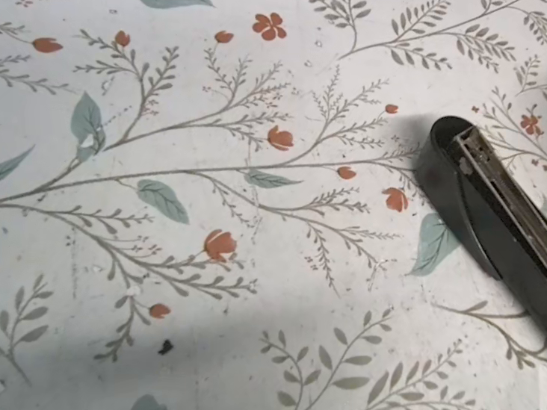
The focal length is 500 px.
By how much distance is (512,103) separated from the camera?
9.97 inches

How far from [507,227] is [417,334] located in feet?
0.173

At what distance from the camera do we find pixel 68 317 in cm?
18.0

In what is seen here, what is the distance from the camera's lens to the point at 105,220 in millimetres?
197

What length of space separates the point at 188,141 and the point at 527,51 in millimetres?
199

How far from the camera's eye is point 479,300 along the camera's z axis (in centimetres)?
19.9

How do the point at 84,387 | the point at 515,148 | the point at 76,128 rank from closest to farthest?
1. the point at 84,387
2. the point at 76,128
3. the point at 515,148

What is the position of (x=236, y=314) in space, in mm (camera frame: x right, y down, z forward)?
(-11, 37, 186)

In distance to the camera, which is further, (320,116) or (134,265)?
(320,116)

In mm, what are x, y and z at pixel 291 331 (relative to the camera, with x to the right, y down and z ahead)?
(8, 43, 186)

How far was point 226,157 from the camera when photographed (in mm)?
215

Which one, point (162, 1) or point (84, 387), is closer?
point (84, 387)

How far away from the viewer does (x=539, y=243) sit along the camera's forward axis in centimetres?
17.1

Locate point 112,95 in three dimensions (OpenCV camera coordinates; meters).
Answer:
(-0.061, -0.041, 0.221)

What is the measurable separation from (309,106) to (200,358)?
0.114 metres

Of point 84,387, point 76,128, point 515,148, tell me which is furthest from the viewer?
point 515,148

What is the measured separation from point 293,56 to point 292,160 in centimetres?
5.5

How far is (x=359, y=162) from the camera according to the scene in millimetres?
223

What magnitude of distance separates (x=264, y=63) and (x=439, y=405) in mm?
159

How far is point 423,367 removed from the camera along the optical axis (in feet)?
0.605

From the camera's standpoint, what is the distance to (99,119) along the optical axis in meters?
0.215

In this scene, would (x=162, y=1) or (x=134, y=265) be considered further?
(x=162, y=1)

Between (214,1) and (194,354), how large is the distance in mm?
156
